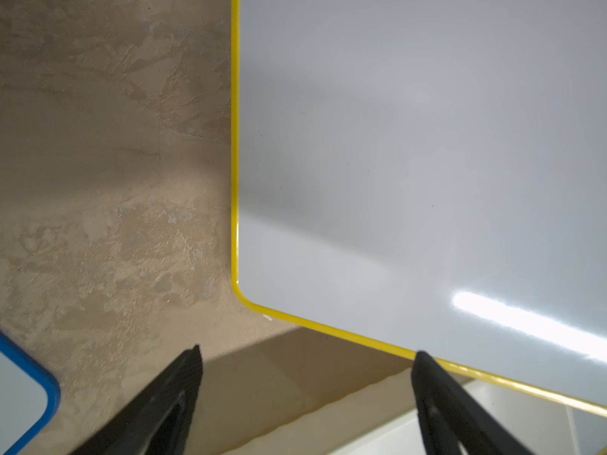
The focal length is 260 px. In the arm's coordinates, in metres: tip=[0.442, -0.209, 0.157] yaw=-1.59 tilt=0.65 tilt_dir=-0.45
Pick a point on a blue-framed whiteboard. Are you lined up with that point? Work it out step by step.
Blue-framed whiteboard: pixel (7, 391)
Spot straight below the gripper: (270, 312)
Gap right in the picture ≈ -0.167 m
Gap up in the picture ≈ -0.048 m
Picture right, in the arm's axes = (cos(yaw), sin(yaw)) = (cos(-1.59), sin(-1.59)) = (-0.019, -1.000)
Picture up, in the arm's axes = (-sin(yaw), cos(yaw)) = (1.000, -0.019)
Move = gap right × picture right + gap up × picture up = -0.167 × (-0.019, -1.000) + (-0.048) × (1.000, -0.019) = (-0.045, 0.168) m
Goal = tip + move = (0.442, -0.209) + (-0.045, 0.168) = (0.397, -0.041) m
Length of the move = √((-0.045)² + 0.168²) = 0.174 m
Lined up (within 0.02 m)? 0.174 ≥ 0.02, so no
